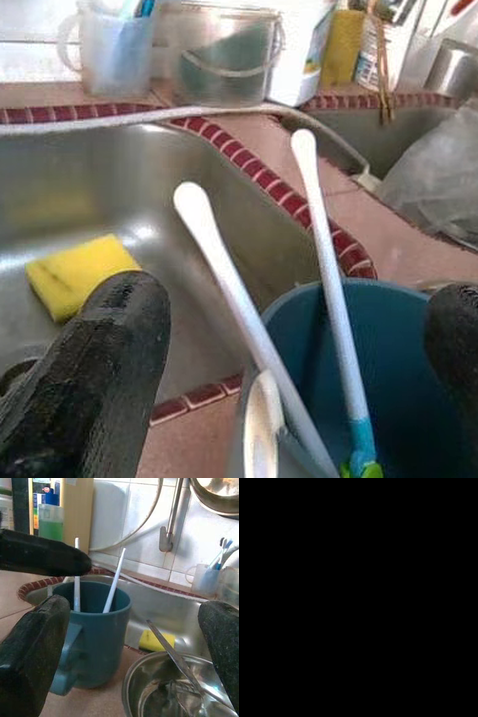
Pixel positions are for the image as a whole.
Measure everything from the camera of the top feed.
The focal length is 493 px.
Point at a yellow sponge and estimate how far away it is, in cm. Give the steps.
Pixel: (84, 275)
Endpoints: (38, 298), (121, 241)
Size in pixels = √((121 − 38)² + (298 − 241)²) = 101 px
True size ≈ 10.0 cm
Distance from the camera = focal length × true size / size in pixels = 493 × 10.0 / 101 = 48.8 cm
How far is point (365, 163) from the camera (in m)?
0.700
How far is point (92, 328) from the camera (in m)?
0.076
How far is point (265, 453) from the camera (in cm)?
12.1
